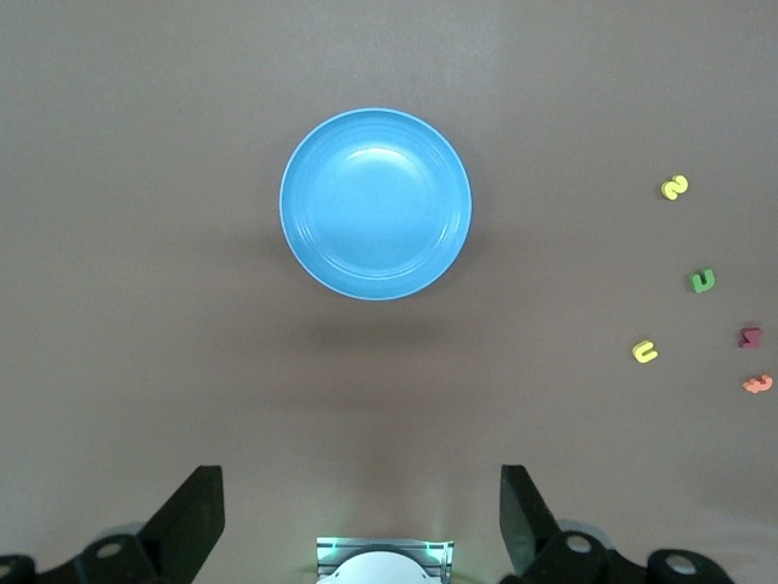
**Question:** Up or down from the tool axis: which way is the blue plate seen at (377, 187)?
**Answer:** It's up in the gripper's frame.

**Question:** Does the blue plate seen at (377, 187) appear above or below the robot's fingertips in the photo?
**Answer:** In the photo, the blue plate seen at (377, 187) is above the robot's fingertips.

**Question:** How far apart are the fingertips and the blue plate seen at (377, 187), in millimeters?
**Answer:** About 376 millimeters from the blue plate.

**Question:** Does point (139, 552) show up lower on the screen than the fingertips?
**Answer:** Yes.

